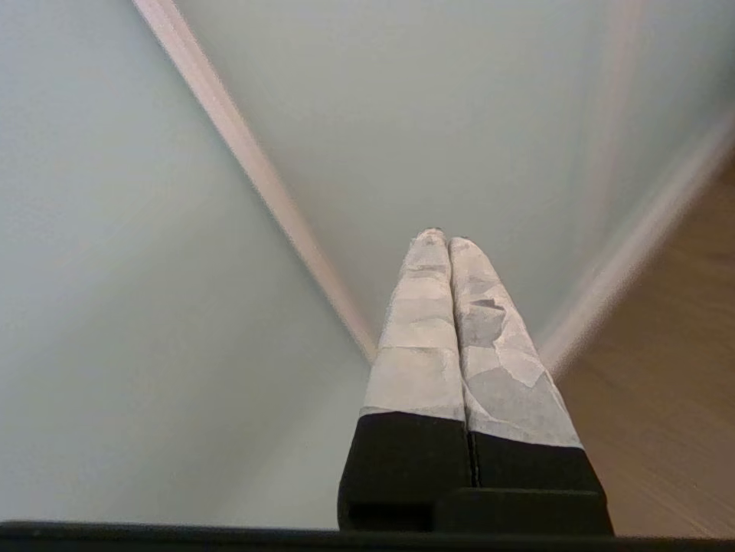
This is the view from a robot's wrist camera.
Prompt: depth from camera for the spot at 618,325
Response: 1104 millimeters

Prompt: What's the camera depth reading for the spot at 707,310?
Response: 1049 millimeters

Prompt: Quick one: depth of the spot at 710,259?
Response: 1116 millimeters

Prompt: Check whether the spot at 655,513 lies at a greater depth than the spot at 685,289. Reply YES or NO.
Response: NO

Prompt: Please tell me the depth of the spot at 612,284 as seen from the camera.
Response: 1135 millimeters

